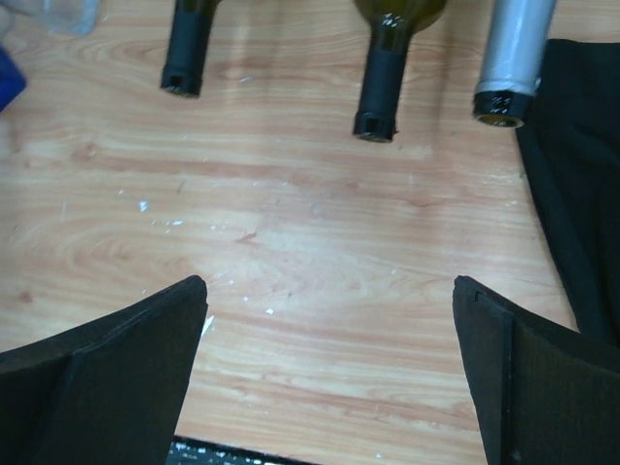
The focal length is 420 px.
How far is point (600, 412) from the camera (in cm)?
6.3
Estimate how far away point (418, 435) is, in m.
0.371
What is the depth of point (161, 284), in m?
0.414
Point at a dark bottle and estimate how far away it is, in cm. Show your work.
Position in the image: (181, 80)
Endpoints: (169, 41), (206, 49)
Apparent size = √((206 - 169)² + (49 - 41)²) = 38 px
Real size ≈ 2.6 cm
Distance from the camera = focal length · real size / apparent size = 420 · 2.6 / 38 = 28.7 cm
